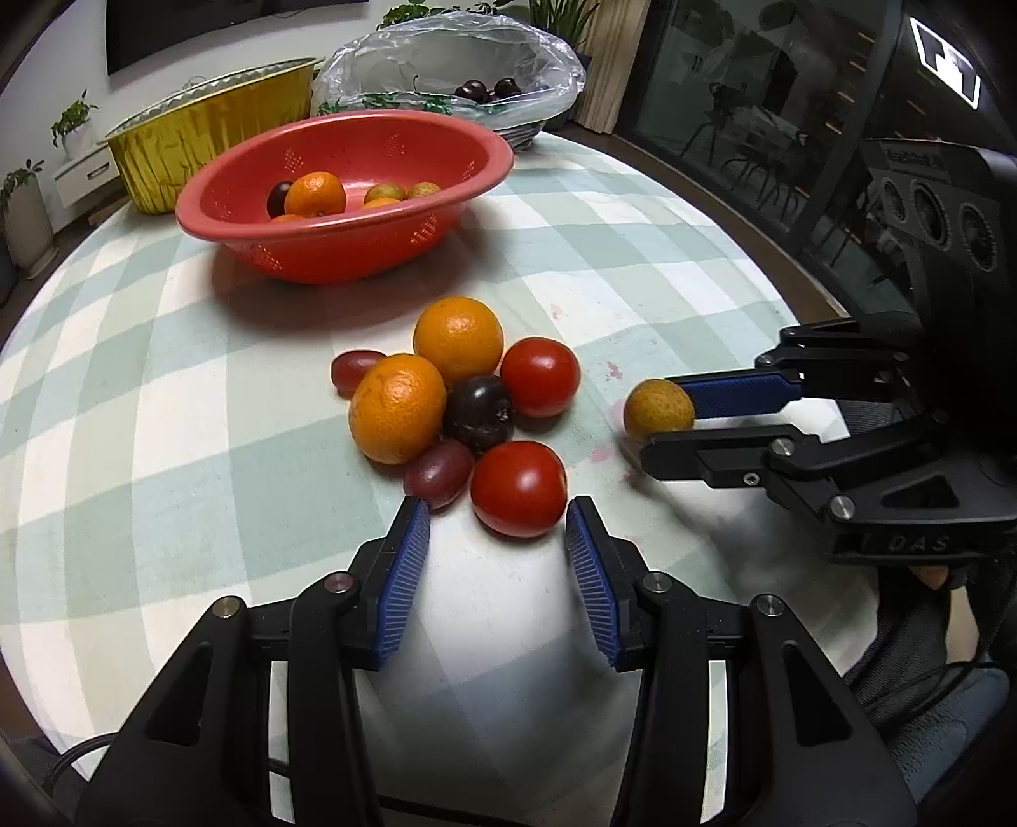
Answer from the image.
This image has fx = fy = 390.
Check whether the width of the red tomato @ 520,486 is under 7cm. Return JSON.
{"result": true}
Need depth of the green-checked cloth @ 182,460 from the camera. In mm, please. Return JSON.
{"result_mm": 122}
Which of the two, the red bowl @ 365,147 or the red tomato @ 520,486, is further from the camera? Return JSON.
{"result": "red bowl"}
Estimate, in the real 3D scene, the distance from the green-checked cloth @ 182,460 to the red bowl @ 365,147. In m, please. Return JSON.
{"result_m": 0.252}
